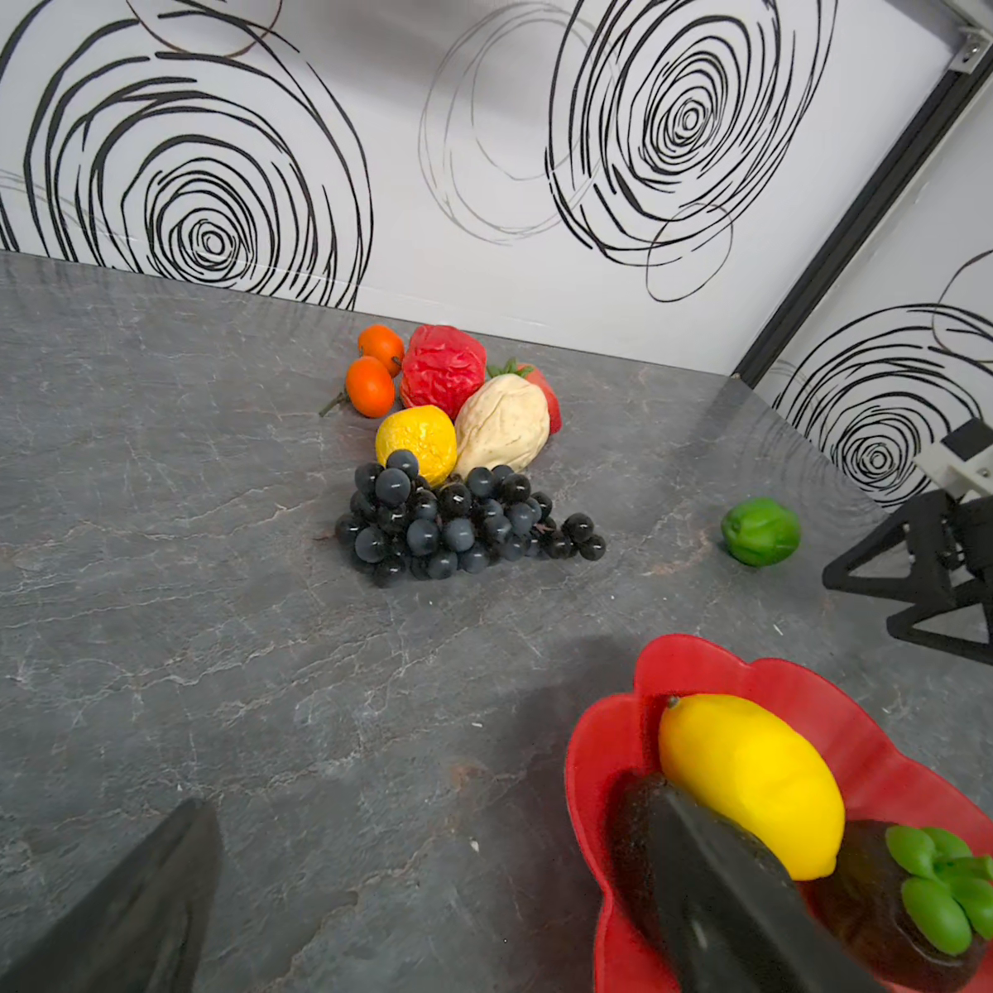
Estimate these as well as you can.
> Which sideways error, left or right from the camera's view, does the gripper have when the yellow lemon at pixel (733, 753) is the reference? Format: JSON
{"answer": "left"}
> If someone looks at a mirrored copy of this photo, which side, left or right, should they search for the green lime? Format: JSON
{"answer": "left"}
> If the only one of the green lime and the yellow lemon left unmoved is the one nearest the lens, is the yellow lemon left unmoved? Format: JSON
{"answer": "yes"}
